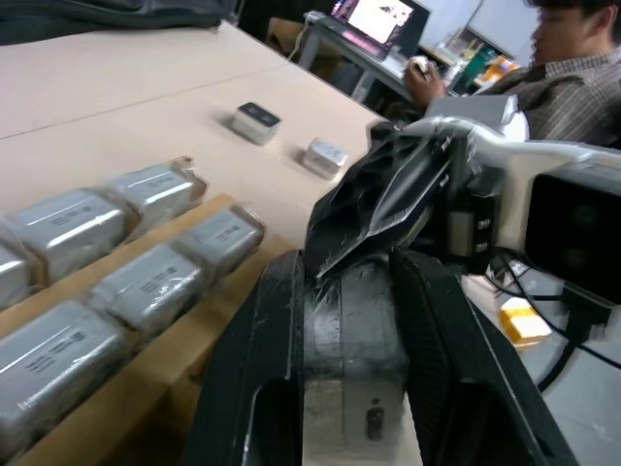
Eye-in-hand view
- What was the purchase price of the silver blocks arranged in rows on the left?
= The photo cannot show this.
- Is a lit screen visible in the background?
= Yes, a lit screen is visible in the background.
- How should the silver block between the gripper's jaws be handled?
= Grip firmly without crushing it.
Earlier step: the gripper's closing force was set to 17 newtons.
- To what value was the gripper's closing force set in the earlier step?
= The closing force was set to 17 newtons.
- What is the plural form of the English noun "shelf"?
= The plural form of "shelf" is "shelves".
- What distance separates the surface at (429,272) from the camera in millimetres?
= 83
